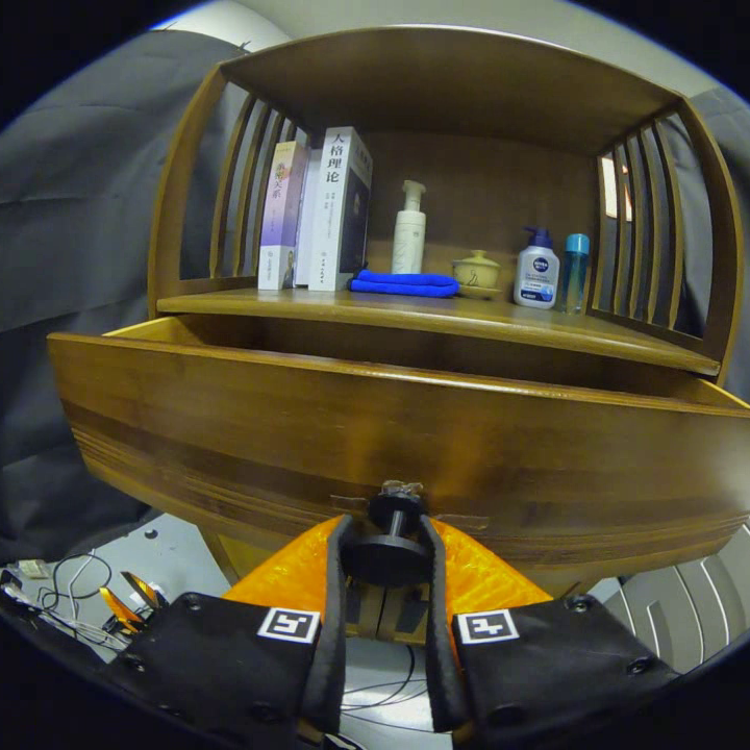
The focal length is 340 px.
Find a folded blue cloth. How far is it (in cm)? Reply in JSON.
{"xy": [404, 283], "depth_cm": 38.9}
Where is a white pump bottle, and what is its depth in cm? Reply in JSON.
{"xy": [408, 229], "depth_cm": 41.6}
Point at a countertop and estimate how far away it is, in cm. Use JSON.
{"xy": [439, 318], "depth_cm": 23.0}
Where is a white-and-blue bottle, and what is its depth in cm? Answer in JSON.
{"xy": [538, 271], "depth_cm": 42.0}
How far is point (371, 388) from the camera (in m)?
0.131
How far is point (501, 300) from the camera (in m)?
0.507
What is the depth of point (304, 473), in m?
0.154
